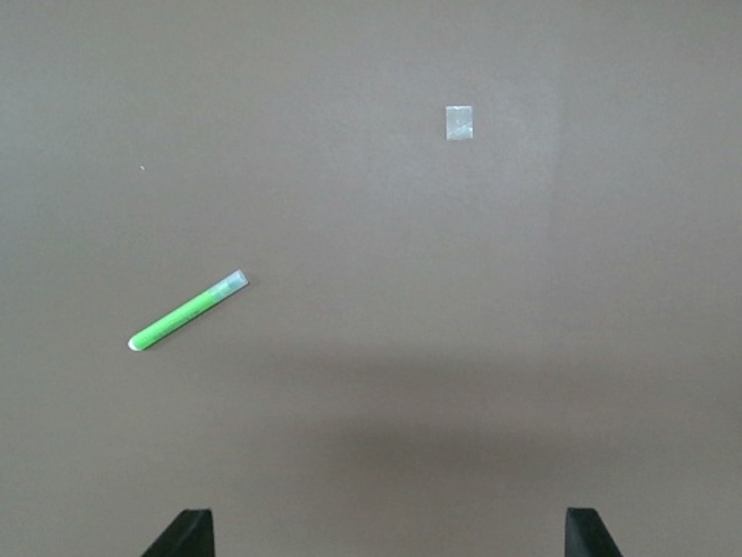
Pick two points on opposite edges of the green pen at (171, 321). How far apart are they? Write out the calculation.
Actual span: about 13.5 cm
Edges: (130, 348), (244, 276)
Span in the image = sqrt((244 - 130)^2 + (348 - 276)^2) = 135 px
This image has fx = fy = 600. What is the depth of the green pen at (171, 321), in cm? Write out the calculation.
Depth = focal length * actual span / span in the image = 600 * 13.5 / 135 = 60.0 cm
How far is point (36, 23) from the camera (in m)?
0.556
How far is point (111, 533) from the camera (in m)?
0.610
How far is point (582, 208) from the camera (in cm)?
55.1
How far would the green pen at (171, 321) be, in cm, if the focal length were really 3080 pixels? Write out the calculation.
Depth = focal length * actual span / span in the image = 3080 * 13.5 / 135 = 308.0 cm
